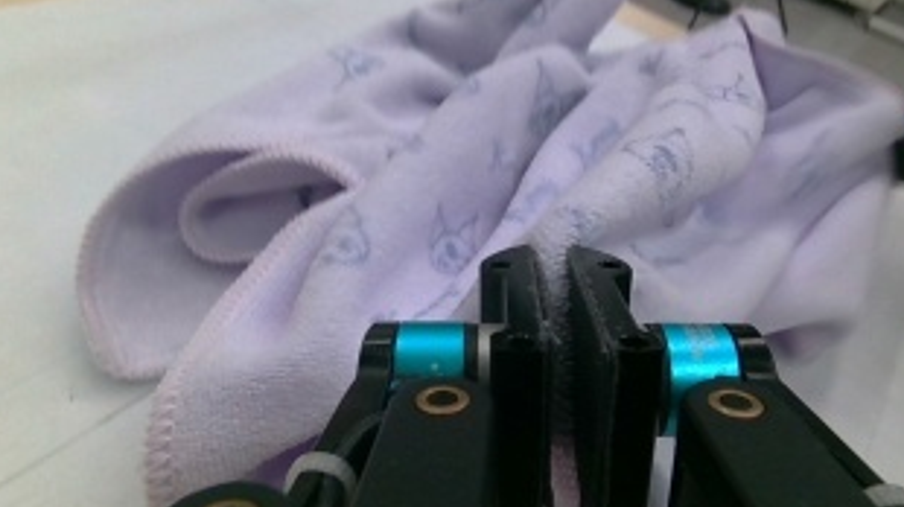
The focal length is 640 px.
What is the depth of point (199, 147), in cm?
18.7
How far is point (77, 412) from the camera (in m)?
0.167
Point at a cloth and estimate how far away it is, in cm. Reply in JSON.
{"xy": [330, 234], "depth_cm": 14.8}
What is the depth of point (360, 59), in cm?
24.5
